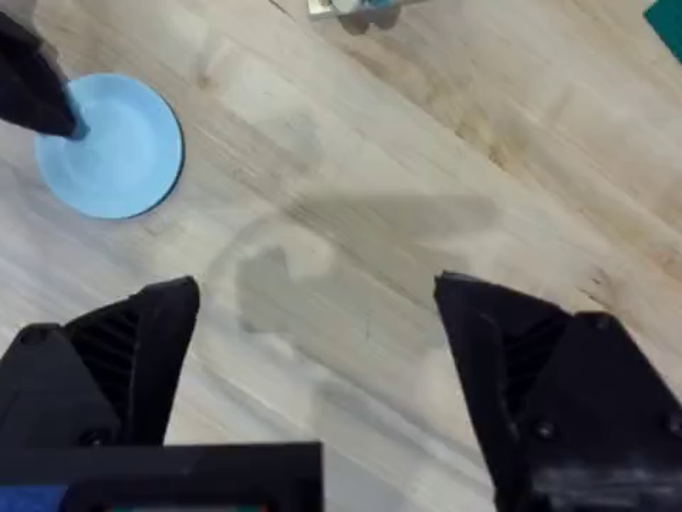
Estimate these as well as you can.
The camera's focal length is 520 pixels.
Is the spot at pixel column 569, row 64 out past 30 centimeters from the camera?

yes

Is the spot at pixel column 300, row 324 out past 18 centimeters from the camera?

yes

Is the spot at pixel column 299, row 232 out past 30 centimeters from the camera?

yes

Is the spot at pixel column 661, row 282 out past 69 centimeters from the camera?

no

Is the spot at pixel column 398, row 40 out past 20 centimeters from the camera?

yes

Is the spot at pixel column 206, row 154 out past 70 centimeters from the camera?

no

